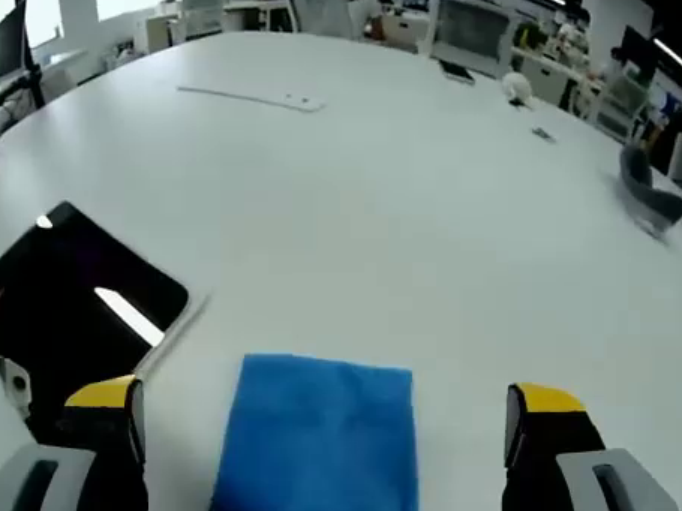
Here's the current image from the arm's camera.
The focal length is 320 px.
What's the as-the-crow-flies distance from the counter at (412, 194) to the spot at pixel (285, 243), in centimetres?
It comes to 13.7 centimetres.

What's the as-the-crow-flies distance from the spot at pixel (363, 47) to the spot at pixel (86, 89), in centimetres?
It comes to 80.3 centimetres.

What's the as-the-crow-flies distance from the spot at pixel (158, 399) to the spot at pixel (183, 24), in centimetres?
It comes to 392.5 centimetres.

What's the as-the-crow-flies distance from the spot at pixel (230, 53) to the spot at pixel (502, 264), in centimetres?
It comes to 81.0 centimetres.

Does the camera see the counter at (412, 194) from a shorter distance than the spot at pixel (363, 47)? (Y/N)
Y.

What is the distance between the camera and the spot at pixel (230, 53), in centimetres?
Roughly 67.7 centimetres from the viewpoint.

